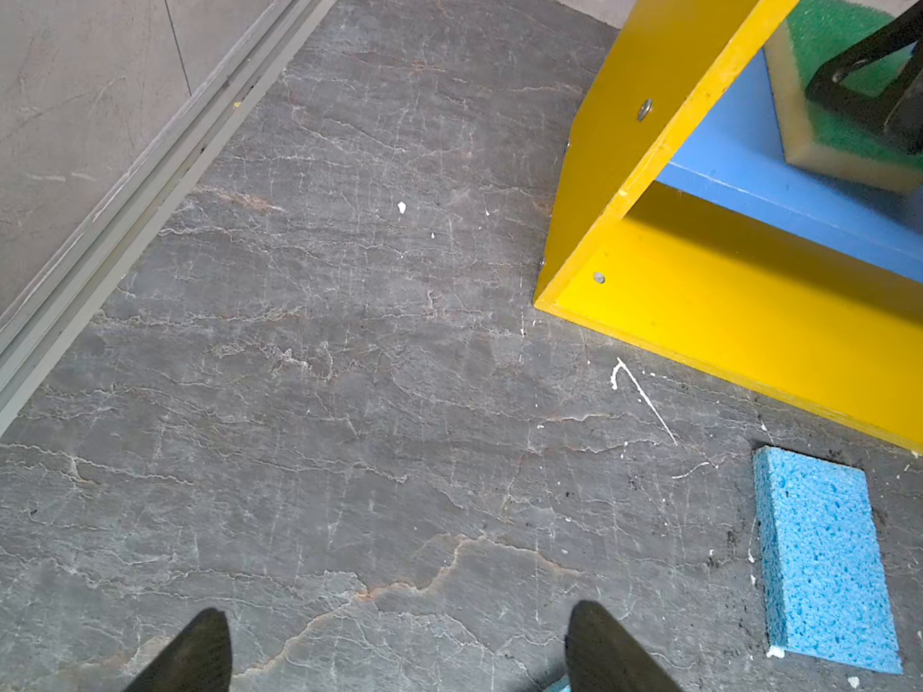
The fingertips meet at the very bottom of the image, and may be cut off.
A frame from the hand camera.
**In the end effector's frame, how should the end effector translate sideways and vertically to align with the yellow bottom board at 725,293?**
right by 265 millimeters and down by 34 millimeters

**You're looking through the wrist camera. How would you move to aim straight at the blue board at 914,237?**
right by 261 millimeters and up by 35 millimeters

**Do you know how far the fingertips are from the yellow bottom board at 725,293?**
404 millimeters

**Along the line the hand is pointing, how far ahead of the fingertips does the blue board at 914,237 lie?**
176 millimeters

